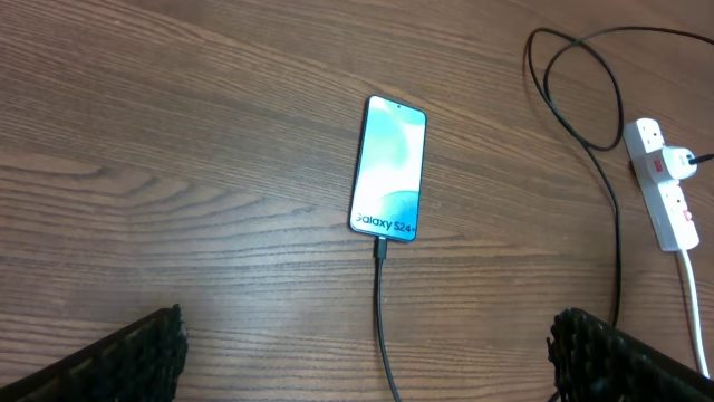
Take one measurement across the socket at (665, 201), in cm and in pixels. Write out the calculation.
True size ≈ 20.4 cm
Edges: (638, 119), (682, 249)
Size in the image = √((682 - 638)² + (249 - 119)²) = 137 px
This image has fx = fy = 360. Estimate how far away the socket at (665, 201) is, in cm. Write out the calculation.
Depth = focal length × true size / size in the image = 360 × 20.4 / 137 = 53.6 cm
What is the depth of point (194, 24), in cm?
35.9
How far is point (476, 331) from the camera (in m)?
0.40
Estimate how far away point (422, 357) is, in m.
0.36
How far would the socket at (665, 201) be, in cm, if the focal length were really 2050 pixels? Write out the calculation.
Depth = focal length × true size / size in the image = 2050 × 20.4 / 137 = 305.3 cm
